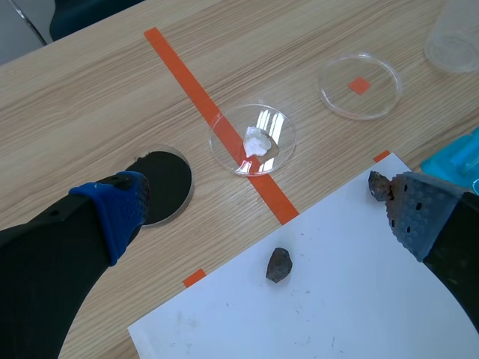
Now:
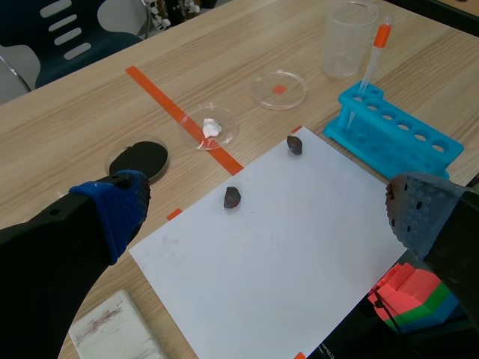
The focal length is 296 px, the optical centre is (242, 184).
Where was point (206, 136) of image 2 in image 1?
[249, 154]
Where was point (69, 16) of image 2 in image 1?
out of view
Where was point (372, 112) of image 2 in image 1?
out of view
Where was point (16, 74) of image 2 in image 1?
[24, 17]
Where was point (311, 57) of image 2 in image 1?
[410, 34]
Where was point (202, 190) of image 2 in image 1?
[236, 243]
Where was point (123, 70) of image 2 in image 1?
[142, 34]
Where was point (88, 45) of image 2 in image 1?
out of view
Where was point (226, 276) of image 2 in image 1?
out of view
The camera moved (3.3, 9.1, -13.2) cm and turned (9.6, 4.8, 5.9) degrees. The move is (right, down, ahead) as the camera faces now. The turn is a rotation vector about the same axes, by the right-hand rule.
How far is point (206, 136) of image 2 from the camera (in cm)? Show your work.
Same point in image 1: (249, 154)
Lens distortion: small
Without the rotation = (249, 154) rotated by (-9.6, -4.8, -5.9) degrees = (224, 204)
Parallax in y = 204 - 136 = 68 px
Pixels from centre = 204 - 184 = 20 px
Depth = (focal length * move down - pixels from centre * move ahead) / parallax = (296 * 9.1 - 20 * (-13.2)) / 68 = (2693.6 - (-264)) / 68 = 2957.6 / 68 = 43.5 cm
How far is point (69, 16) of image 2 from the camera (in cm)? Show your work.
Same point in image 1: out of view, so can't triangulate
Estimated depth: about 101.2 cm
